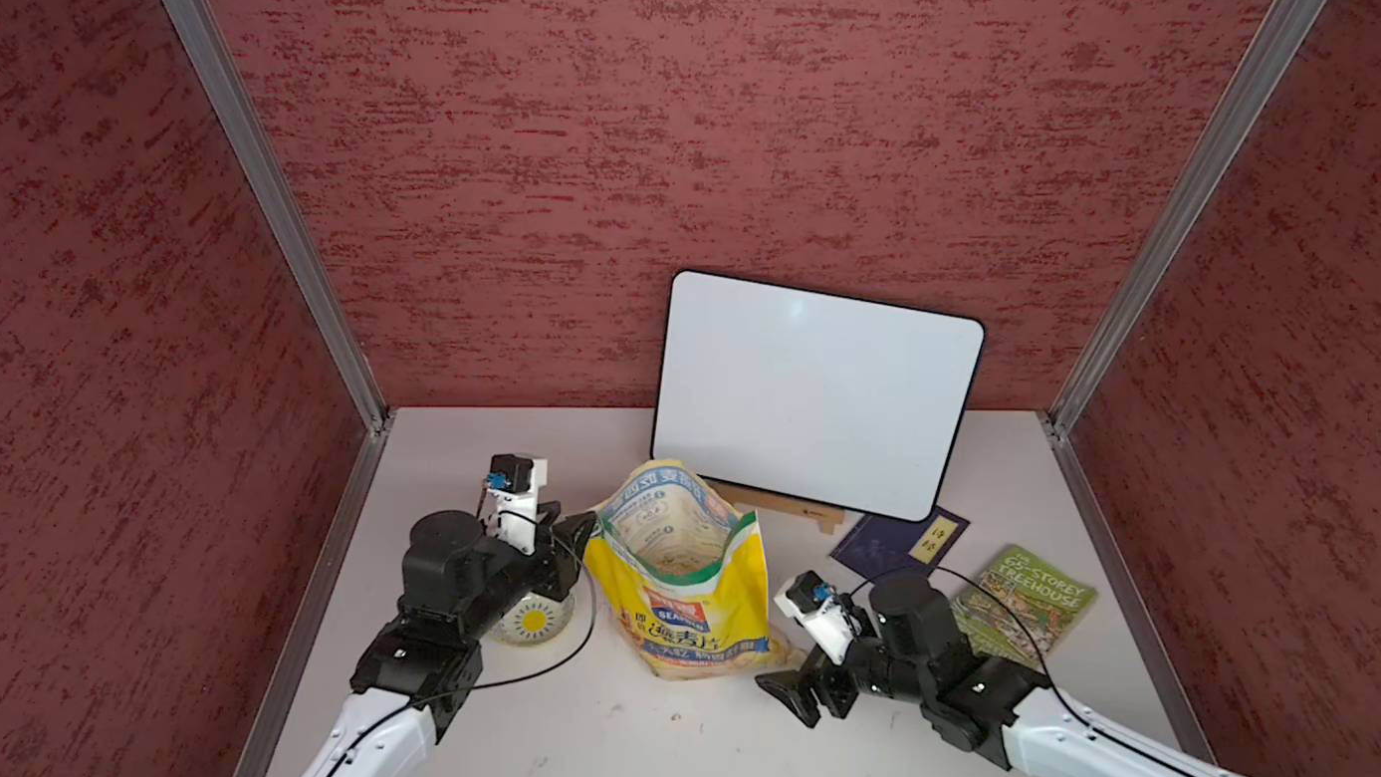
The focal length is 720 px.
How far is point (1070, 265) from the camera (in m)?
1.056
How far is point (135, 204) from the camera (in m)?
0.730
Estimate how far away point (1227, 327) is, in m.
0.903
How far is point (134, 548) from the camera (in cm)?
72.9
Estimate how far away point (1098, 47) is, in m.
0.831
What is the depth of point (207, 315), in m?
0.839
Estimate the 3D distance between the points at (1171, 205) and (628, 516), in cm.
82.7
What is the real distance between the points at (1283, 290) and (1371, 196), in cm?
12.2
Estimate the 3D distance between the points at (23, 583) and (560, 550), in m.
0.444
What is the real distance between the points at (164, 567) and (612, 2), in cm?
77.8
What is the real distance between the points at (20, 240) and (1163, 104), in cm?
120.2
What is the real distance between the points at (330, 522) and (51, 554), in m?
0.507
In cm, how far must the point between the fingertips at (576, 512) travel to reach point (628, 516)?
8.1
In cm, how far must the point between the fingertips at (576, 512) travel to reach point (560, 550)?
10.6
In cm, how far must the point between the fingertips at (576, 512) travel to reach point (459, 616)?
21.8
